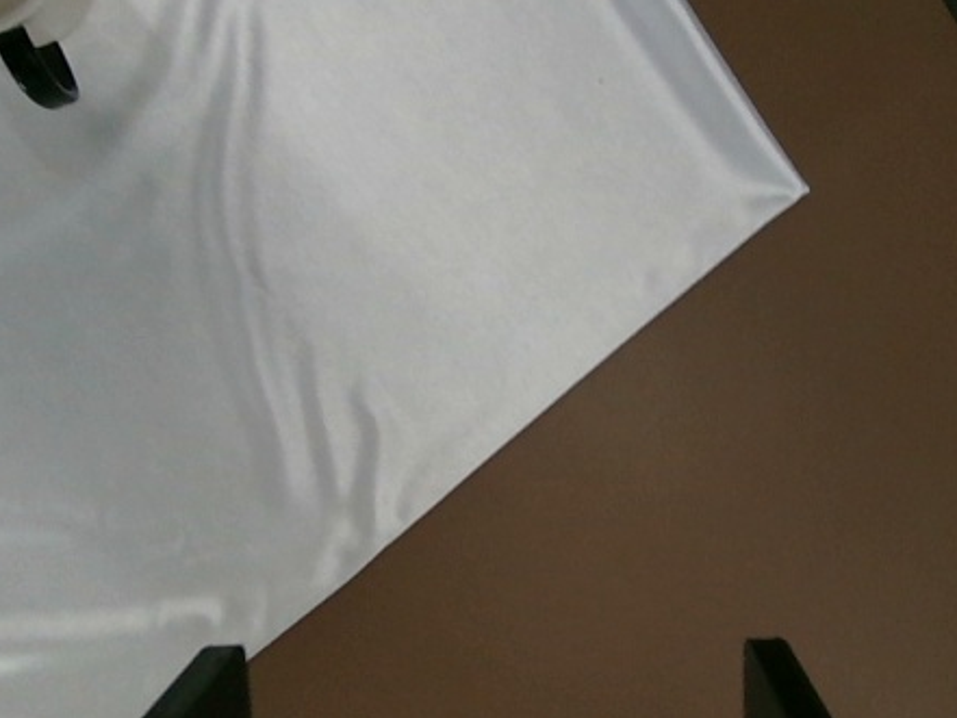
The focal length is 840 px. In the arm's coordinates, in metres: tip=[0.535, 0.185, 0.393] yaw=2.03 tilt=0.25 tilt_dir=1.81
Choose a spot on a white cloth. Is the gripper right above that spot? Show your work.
White cloth: at (406, 137)
Going straight down, the gripper lands at: (385, 340)
Error right in the picture ~ 0.019 m
Error up in the picture ~ 0.128 m
Picture right, in the arm's axes = (cos(yaw), sin(yaw)) = (cos(2.03), sin(2.03)) = (-0.443, 0.896)
Picture up, in the arm's axes = (-sin(yaw), cos(yaw)) = (-0.896, -0.443)
Move = error right * picture right + error up * picture up = 0.019 * (-0.443, 0.896) + 0.128 * (-0.896, -0.443) = (-0.123, -0.040) m
New position = tip + move = (0.535, 0.185) + (-0.123, -0.040) = (0.412, 0.145) m
Distance to move = sqrt((-0.123)**2 + (-0.040)**2) = 0.129 m
Lined up (within 0.02 m)? 0.129 >= 0.02, so no
